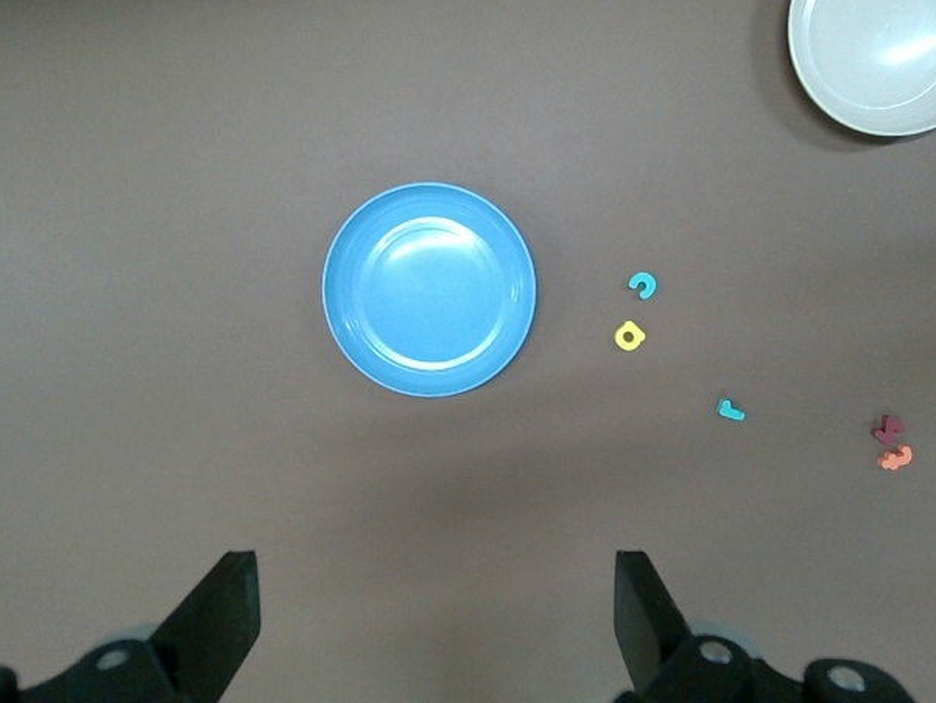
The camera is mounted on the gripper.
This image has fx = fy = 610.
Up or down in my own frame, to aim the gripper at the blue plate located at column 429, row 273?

Up

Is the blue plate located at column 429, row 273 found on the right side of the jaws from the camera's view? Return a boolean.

False

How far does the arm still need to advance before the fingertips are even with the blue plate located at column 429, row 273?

42.0 centimeters

